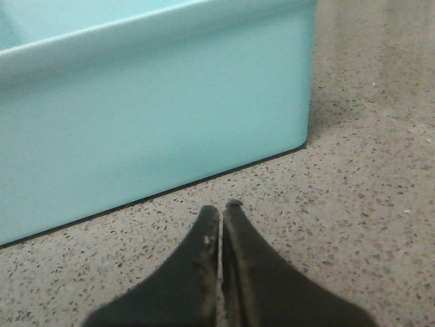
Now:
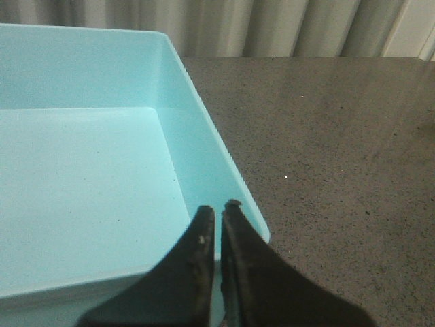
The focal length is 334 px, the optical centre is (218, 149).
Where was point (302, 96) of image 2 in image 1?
out of view
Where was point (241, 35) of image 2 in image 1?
out of view
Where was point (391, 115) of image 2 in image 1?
out of view
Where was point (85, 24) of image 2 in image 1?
out of view
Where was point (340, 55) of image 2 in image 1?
out of view
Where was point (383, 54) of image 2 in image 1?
out of view
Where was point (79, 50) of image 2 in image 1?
out of view
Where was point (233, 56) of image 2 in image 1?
out of view
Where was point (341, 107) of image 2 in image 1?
out of view
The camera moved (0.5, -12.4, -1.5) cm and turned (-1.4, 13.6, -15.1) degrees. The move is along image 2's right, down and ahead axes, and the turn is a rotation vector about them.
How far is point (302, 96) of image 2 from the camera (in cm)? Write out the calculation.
Match in image 1: out of view, so can't triangulate
Depth ≈ 56.0 cm
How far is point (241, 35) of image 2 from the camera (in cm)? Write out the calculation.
Match in image 1: out of view, so can't triangulate
Depth ≈ 63.5 cm
